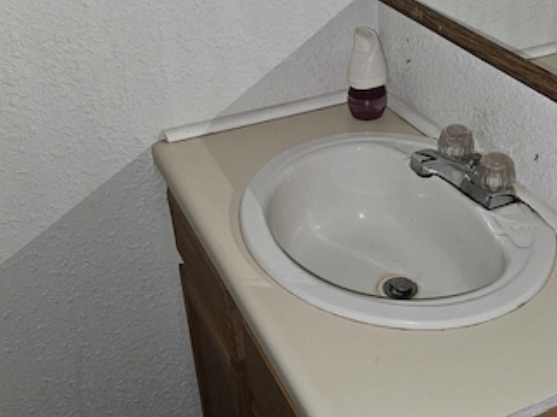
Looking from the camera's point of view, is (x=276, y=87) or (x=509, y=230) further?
(x=276, y=87)

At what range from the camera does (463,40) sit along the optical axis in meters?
1.16

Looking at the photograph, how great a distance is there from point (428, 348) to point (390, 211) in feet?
1.41

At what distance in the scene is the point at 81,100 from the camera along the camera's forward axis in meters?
1.29

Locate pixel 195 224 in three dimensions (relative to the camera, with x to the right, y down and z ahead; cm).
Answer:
(-12, 2, 116)

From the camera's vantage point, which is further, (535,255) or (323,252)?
(323,252)

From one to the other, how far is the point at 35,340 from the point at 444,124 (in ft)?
2.79

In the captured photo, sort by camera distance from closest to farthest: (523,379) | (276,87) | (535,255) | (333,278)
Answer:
(523,379) < (535,255) < (333,278) < (276,87)

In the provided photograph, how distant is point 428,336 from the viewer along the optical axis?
902mm

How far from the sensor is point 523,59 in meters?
1.05

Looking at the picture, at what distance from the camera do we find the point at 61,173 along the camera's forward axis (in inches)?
52.7

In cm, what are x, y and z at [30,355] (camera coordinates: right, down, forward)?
(-46, 28, 149)

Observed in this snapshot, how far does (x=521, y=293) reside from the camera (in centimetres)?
93

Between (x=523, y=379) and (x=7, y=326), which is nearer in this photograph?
(x=523, y=379)

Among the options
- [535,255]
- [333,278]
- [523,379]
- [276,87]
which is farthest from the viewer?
[276,87]

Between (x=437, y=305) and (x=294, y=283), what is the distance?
0.61 ft

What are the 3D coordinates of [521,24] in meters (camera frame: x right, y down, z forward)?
(0.35, -0.26, 1.06)

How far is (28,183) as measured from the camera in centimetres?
133

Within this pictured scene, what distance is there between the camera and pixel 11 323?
56.6 inches

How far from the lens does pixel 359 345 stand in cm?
90

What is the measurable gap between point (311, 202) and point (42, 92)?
0.47 metres

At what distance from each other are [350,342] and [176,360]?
800 millimetres

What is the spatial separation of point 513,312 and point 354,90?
58 cm
